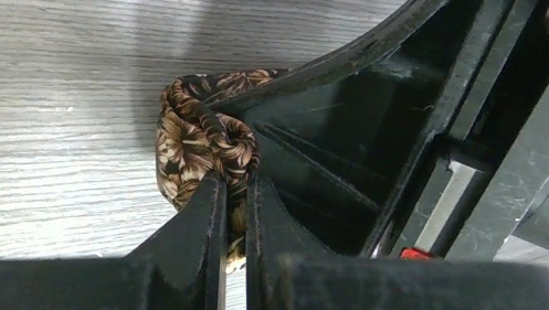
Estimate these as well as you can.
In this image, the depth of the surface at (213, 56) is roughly 186 millimetres.
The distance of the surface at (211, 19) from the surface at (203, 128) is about 52 millimetres.
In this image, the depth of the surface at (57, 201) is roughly 184 millimetres.
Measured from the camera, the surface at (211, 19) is 178 millimetres away.
